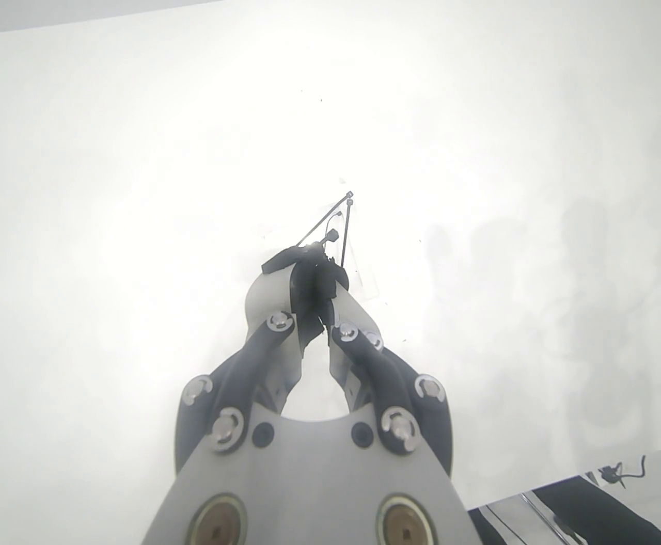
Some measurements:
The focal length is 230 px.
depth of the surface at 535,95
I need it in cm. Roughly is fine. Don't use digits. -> Twenty-five centimetres
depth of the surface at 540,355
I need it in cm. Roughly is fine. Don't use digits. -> Twenty-seven centimetres
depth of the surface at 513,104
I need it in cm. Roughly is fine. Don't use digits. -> Twenty-five centimetres
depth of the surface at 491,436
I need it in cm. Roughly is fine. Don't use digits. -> Twenty-seven centimetres
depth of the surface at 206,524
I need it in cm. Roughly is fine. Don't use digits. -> Five centimetres
